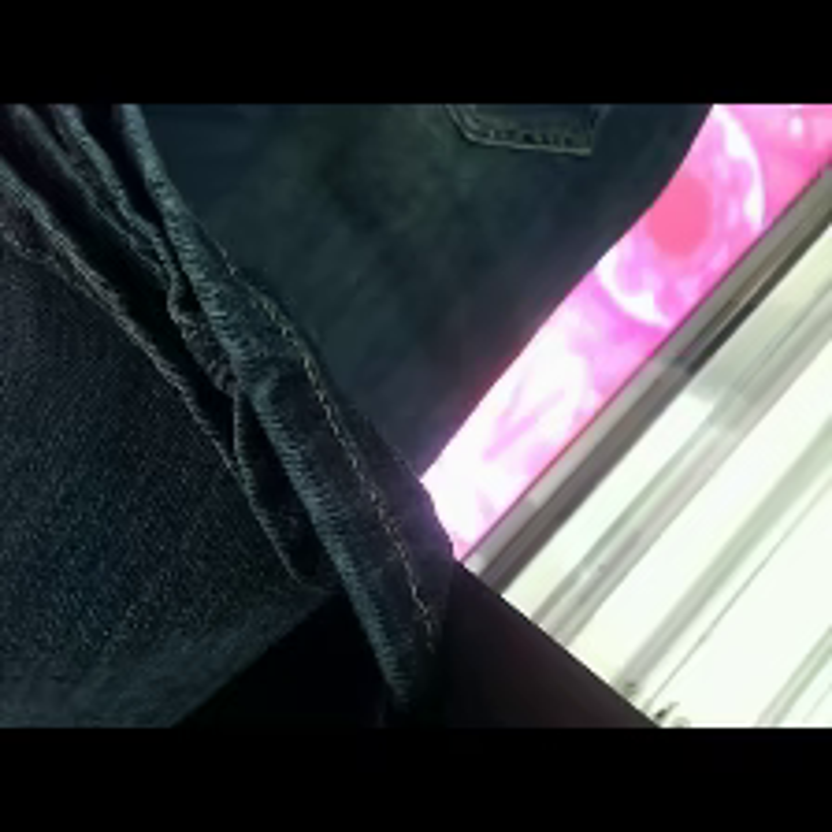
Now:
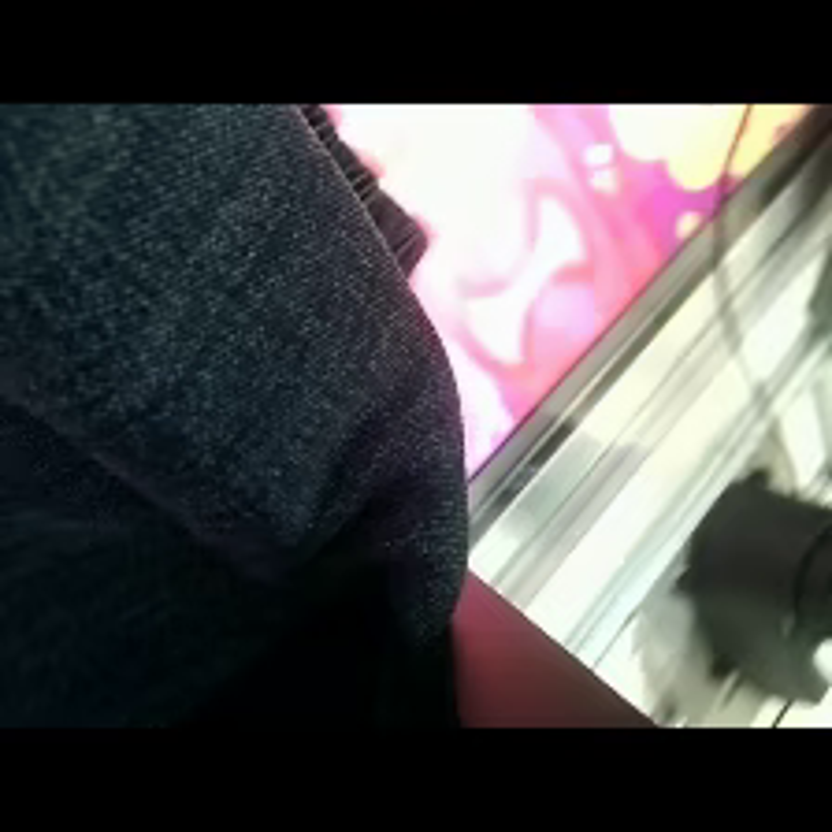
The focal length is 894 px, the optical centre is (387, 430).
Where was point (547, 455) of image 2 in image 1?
[769, 287]
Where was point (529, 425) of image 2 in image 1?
[748, 256]
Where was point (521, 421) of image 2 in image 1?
[741, 252]
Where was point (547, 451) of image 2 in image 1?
[769, 283]
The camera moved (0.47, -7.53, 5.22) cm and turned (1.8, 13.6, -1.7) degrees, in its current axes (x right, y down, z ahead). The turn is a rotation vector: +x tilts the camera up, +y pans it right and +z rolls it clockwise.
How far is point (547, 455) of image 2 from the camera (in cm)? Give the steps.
Same point in image 1: (769, 287)
Lens distortion: small
Without the rotation = (769, 287) rotated by (-1.8, -13.6, 1.7) degrees = (539, 332)
Shift in y = 332 - 455 = -123 px
Pixels from centre = 332 - 430 = -98 px
Depth = (focal length * move down - pixels from centre * move ahead) / shift = (894 * (-7.53) - (-98) * 5.22) / (-123) = (-6731.82 - (-511.56)) / (-123) = -6220.26 / (-123) = 50.6 cm
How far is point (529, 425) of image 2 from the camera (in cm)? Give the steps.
Same point in image 1: (748, 256)
Lens distortion: small
Without the rotation = (748, 256) rotated by (-1.8, -13.6, 1.7) degrees = (522, 302)
Shift in y = 302 - 425 = -123 px
Pixels from centre = 302 - 430 = -128 px
Depth = (focal length * move down - pixels from centre * move ahead) / shift = (894 * (-7.53) - (-128) * 5.22) / (-123) = (-6731.82 - (-668.16)) / (-123) = -6063.66 / (-123) = 49.3 cm
